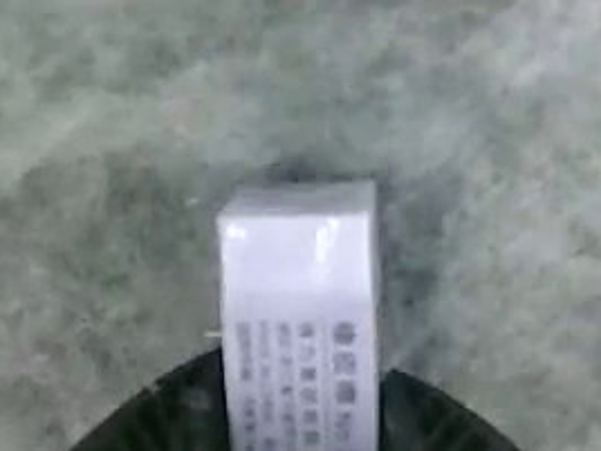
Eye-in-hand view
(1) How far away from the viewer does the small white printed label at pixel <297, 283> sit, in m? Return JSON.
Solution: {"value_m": 0.107}
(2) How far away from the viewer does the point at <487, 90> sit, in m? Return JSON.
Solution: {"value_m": 0.118}
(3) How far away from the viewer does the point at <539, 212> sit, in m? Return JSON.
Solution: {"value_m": 0.123}
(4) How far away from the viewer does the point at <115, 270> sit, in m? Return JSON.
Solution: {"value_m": 0.125}
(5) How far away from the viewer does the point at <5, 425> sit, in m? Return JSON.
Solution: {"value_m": 0.131}
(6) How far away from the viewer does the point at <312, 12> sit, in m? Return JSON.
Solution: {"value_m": 0.116}
